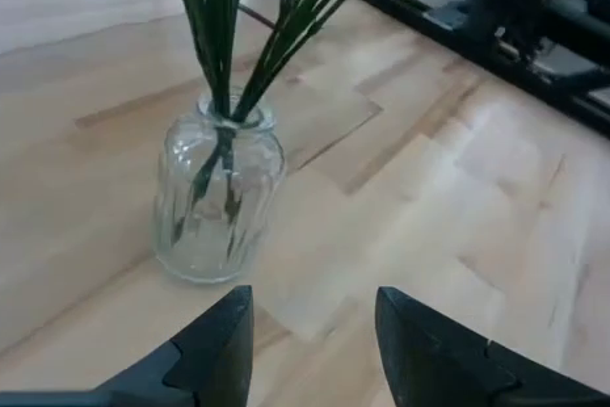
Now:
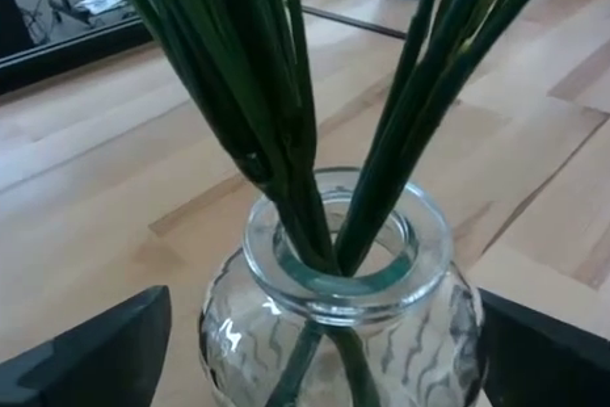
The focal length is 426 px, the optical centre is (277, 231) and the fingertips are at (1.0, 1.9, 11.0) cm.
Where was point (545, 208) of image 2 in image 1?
[335, 153]
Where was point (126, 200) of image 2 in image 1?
[50, 99]
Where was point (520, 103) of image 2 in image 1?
[336, 90]
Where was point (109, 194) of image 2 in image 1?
[34, 92]
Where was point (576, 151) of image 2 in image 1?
[359, 126]
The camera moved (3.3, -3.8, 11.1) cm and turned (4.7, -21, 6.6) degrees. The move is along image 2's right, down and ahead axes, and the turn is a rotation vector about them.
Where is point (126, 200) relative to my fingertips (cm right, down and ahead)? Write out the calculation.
Same point in image 1: (50, 99)
Lens distortion: small
With the camera's turn undone = (50, 99) rotated by (-4.7, 21, -6.6) degrees = (217, 164)
Parallax in x = 217 - 126 = 91 px
Pixels from centre = 217 - 277 = -60 px
Depth = (focal length * move right - pixels from centre * move ahead) / parallax = (426 * 3.3 - (-60) * 11.1) / 91 = (1405.8 - (-666)) / 91 = 2071.8 / 91 = 22.8 cm
Right of the camera = (x - centre x) * depth / focal length = (126 - 277) * 22.8 / 426 = -8.1 cm
Down from the camera = (y - centre y) * depth / focal length = (200 - 231) * 22.8 / 426 = -1.7 cm
From the fingertips = (right, down, depth) - fingertips = (-8.1, -1.7, 22.8) - (1.0, 1.9, 11.0) = (-9.1, -3.6, 11.8) cm
Is that point where the fingertips would close? no
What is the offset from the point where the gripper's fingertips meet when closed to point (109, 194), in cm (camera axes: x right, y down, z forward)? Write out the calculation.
Same point in image 1: (34, 92)
Lens distortion: small
With the camera's turn undone = (34, 92) rotated by (-4.7, 21, -6.6) degrees = (204, 161)
Parallax in x = 204 - 109 = 95 px
Pixels from centre = 204 - 277 = -73 px
Depth = (focal length * move right - pixels from centre * move ahead) / parallax = (426 * 3.3 - (-73) * 11.1) / 95 = (1405.8 - (-810.3)) / 95 = 2216.1 / 95 = 23.3 cm
Right of the camera = (x - centre x) * depth / focal length = (109 - 277) * 23.3 / 426 = -9.2 cm
Down from the camera = (y - centre y) * depth / focal length = (194 - 231) * 23.3 / 426 = -2.0 cm
From the fingertips = (right, down, depth) - fingertips = (-9.2, -2.0, 23.3) - (1.0, 1.9, 11.0) = (-10.2, -3.9, 12.3) cm
Is that point where the fingertips would close? no
